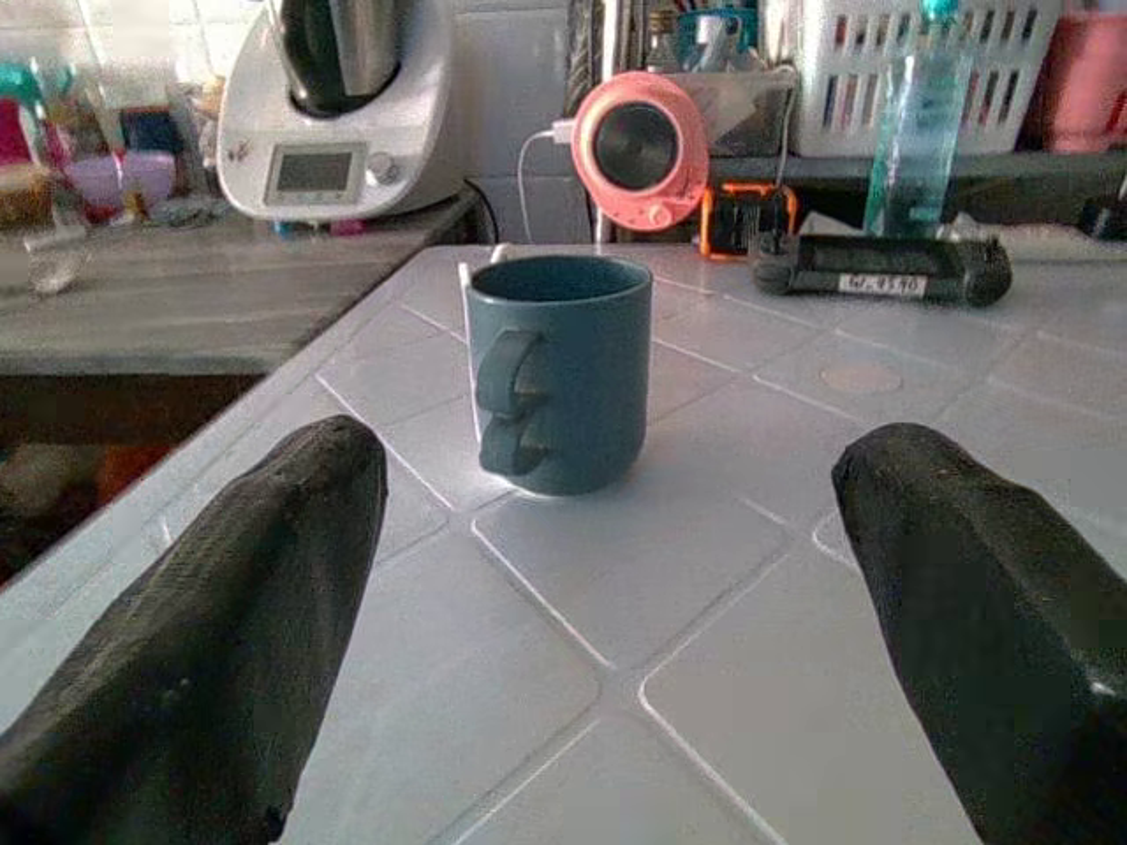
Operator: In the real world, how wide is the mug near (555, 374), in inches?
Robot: 2.7 inches.
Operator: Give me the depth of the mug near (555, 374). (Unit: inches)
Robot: 10.4 inches.
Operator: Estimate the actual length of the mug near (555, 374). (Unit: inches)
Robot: 4.3 inches.
